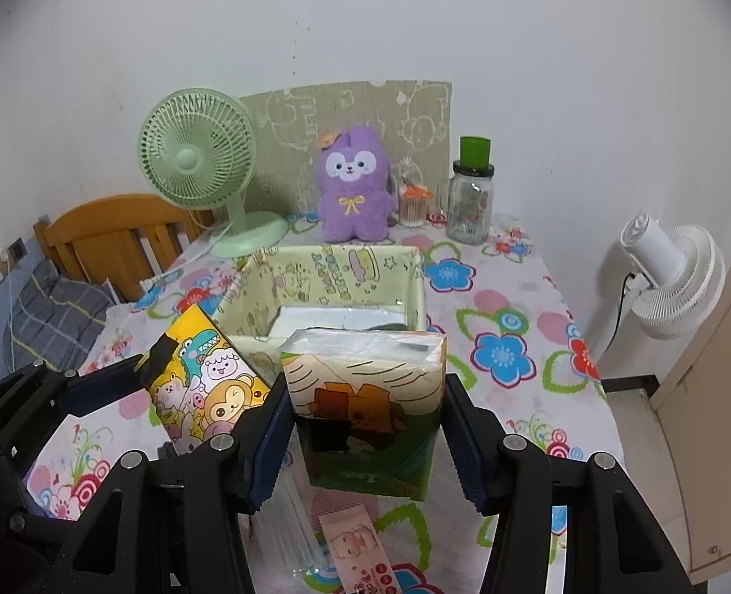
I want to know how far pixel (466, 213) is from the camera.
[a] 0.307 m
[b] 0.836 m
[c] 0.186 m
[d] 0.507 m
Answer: d
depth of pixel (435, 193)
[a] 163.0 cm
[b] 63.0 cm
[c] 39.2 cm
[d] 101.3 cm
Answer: b
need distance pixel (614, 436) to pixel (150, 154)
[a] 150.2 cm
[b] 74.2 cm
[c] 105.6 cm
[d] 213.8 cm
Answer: b
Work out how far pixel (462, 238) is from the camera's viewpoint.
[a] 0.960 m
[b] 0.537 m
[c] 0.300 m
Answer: b
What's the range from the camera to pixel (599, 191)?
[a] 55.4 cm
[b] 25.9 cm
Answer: a
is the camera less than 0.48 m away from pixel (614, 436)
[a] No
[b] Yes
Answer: b
